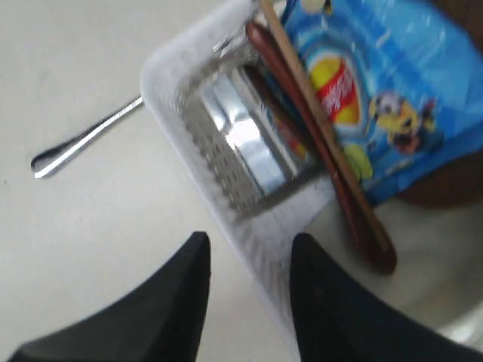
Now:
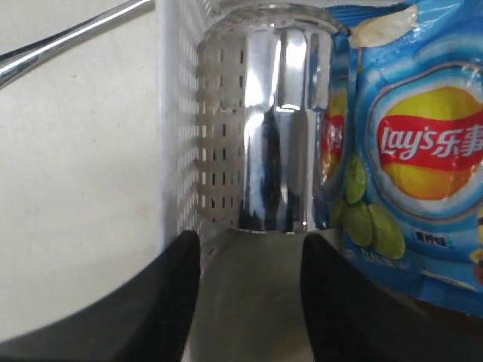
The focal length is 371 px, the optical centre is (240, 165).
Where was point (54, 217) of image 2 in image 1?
[116, 229]
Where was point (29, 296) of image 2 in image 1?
[107, 292]
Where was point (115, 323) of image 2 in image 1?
on the gripper
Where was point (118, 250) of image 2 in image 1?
[162, 243]
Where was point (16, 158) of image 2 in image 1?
[86, 194]
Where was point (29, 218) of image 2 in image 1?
[99, 234]
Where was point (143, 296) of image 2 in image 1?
on the gripper
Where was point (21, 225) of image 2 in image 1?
[95, 240]
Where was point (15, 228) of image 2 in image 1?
[91, 243]
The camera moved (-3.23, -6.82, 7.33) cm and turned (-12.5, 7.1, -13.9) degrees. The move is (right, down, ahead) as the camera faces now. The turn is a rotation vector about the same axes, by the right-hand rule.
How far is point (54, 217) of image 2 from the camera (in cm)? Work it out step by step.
Match in image 1: (116, 229)
Lens distortion: small
With the camera's turn undone = (116, 229) rotated by (12.5, -7.1, 13.9) degrees = (61, 110)
Shift in y = 110 - 217 = -107 px
Pixels from centre = 110 - 165 = -55 px
Depth = (focal length * move down - pixels from centre * move ahead) / shift = (371 * (-6.82) - (-55) * 7.33) / (-107) = (-2530.22 - (-403.15)) / (-107) = -2127.07 / (-107) = 19.9 cm
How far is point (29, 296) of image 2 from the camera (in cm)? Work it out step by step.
Match in image 1: (107, 292)
Lens distortion: small
With the camera's turn undone = (107, 292) rotated by (12.5, -7.1, 13.9) degrees = (41, 171)
Shift in y = 171 - 296 = -125 px
Pixels from centre = 171 - 165 = 6 px
Depth = (focal length * move down - pixels from centre * move ahead) / shift = (371 * (-6.82) - 6 * 7.33) / (-125) = (-2530.22 - 43.98) / (-125) = -2574.2 / (-125) = 20.6 cm
